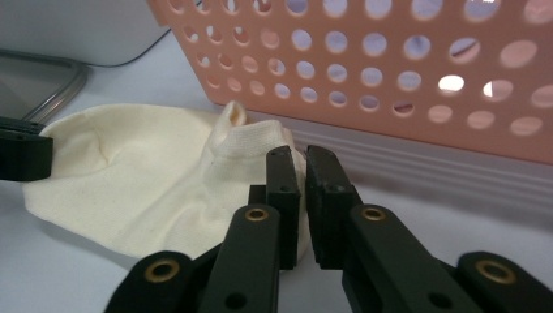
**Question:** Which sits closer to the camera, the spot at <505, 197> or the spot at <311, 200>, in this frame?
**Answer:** spot at <311, 200>

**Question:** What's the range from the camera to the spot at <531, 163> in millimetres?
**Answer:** 122

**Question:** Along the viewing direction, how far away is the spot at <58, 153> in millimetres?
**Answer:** 143

